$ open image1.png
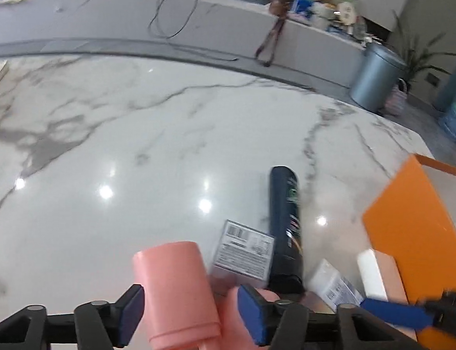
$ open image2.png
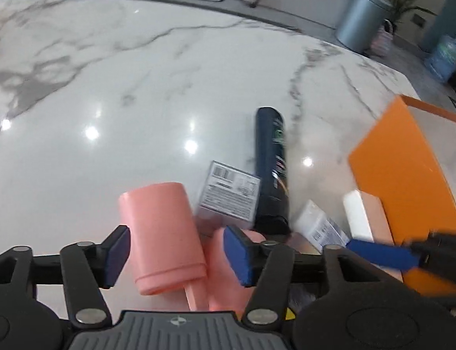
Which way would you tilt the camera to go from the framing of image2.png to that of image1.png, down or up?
Up
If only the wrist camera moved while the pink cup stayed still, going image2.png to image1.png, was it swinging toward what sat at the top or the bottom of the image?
The top
